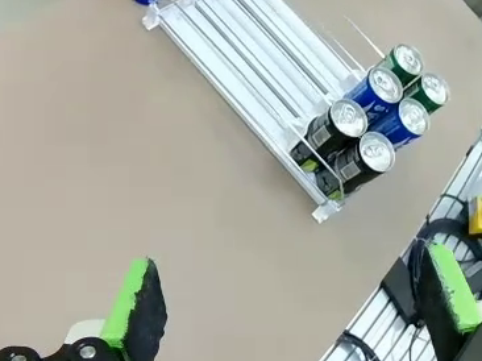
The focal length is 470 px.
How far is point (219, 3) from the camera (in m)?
0.725
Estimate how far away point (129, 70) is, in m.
0.624
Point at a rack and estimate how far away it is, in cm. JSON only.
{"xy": [279, 74], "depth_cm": 71.4}
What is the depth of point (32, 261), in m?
0.480
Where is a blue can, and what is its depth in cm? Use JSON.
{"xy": [379, 91], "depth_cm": 58.8}
